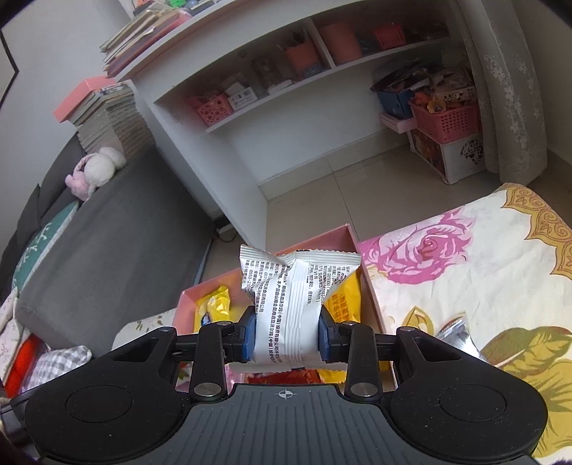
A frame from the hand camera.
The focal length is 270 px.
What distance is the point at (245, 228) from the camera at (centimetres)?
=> 86.0
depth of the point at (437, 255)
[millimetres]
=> 262
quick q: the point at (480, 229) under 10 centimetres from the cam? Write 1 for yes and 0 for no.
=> 0
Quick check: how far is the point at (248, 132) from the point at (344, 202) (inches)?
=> 19.1
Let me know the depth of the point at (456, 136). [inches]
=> 25.1
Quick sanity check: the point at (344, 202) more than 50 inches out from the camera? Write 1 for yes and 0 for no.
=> 0
